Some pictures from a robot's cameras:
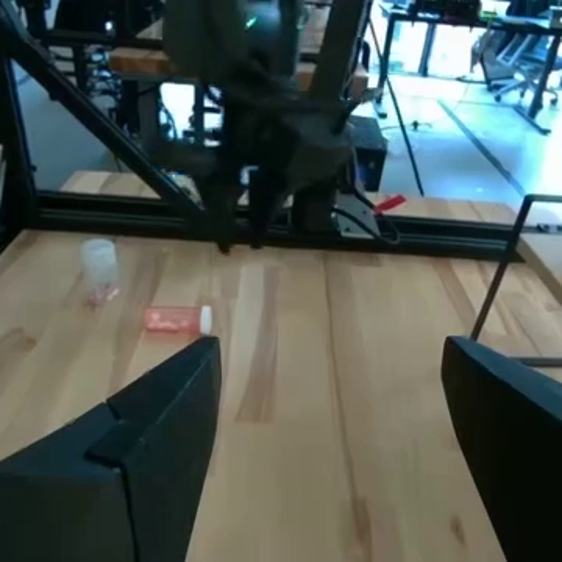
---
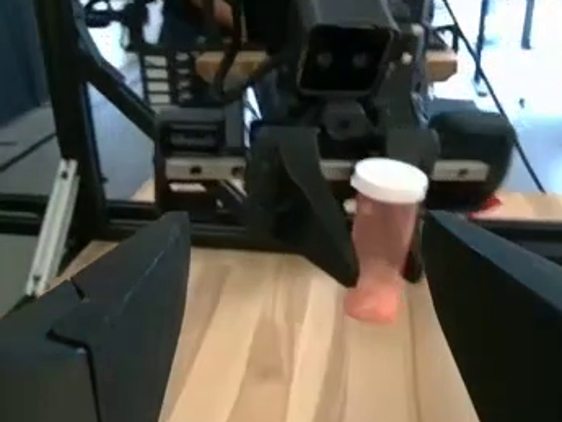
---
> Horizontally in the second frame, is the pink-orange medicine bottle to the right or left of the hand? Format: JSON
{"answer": "right"}
